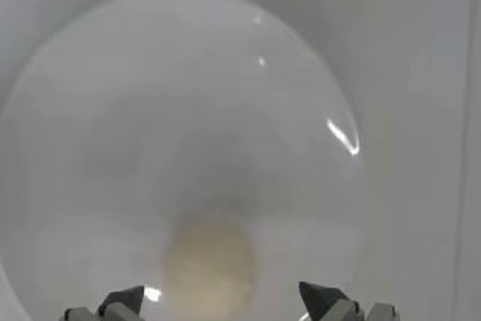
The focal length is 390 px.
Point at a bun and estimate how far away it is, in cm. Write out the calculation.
Location: (208, 266)
Edge pixels: (209, 214), (209, 319)
Size in the image = 319 - 214 = 105 px
Physical size ≈ 9.0 cm
Distance = focal length * physical size / size in the image = 390 * 9.0 / 105 = 33.4 cm
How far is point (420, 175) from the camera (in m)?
0.415
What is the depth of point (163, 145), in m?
0.311
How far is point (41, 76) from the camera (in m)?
0.262
